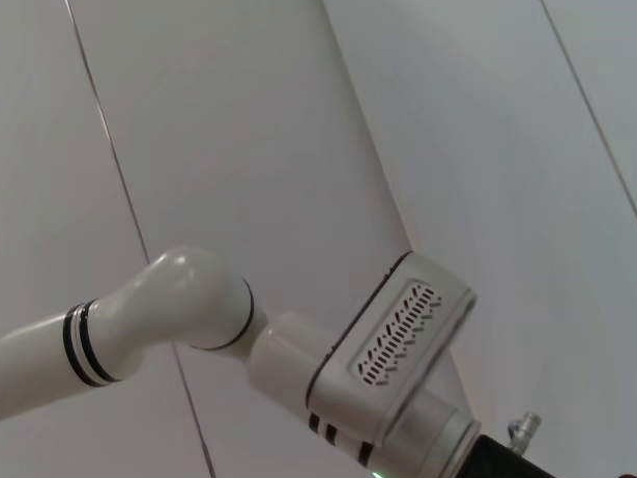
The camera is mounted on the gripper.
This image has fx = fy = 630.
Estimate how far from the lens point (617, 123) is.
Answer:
~579 mm
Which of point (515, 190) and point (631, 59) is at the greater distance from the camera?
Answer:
point (515, 190)
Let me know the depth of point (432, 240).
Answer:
~859 mm
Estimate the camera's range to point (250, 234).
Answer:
~901 mm
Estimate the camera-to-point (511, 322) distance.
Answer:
~755 mm
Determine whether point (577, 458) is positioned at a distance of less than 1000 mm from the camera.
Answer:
yes
